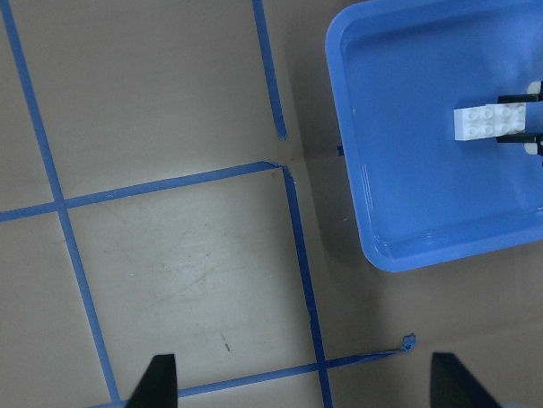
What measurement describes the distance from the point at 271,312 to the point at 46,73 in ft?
1.115

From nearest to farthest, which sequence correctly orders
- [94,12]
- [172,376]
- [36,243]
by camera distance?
[172,376]
[94,12]
[36,243]

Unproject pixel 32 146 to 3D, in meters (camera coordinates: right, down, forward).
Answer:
(-0.243, -0.058, 0.425)

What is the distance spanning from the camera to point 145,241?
446 millimetres

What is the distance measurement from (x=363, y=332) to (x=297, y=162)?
21.0cm

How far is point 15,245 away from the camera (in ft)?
1.446

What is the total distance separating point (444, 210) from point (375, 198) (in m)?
0.078

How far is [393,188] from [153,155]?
0.255 metres

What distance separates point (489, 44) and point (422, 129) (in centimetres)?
10.8

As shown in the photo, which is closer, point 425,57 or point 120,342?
point 425,57

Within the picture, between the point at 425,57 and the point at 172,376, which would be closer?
the point at 172,376

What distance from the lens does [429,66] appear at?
42.7 centimetres

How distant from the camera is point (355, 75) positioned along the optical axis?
1.396 ft

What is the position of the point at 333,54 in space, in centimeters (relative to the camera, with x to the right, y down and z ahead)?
(5.8, -14.0, 39.2)

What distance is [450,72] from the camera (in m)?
0.429

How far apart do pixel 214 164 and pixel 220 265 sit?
110mm

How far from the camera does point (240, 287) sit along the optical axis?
1.506ft

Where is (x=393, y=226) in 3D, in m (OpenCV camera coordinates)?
(0.133, 0.024, 0.454)

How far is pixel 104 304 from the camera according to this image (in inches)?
17.93

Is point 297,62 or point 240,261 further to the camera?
point 240,261

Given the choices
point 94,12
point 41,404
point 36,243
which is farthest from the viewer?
point 41,404

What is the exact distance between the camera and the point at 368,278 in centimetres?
46.4

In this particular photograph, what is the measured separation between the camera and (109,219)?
44.1cm
